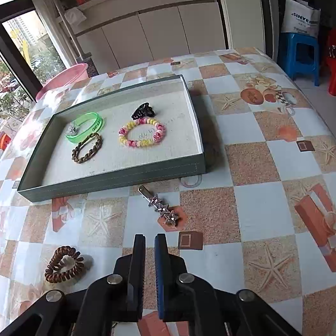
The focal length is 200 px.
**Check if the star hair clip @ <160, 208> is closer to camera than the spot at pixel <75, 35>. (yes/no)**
yes

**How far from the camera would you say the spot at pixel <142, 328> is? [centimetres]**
14.0 centimetres, roughly.

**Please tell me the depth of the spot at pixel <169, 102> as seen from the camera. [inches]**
About 13.6 inches from the camera.

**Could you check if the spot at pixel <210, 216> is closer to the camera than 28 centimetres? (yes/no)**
yes

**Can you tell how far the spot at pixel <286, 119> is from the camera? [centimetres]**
26.4 centimetres from the camera.

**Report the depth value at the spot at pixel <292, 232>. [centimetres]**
I'd say 17.0 centimetres.

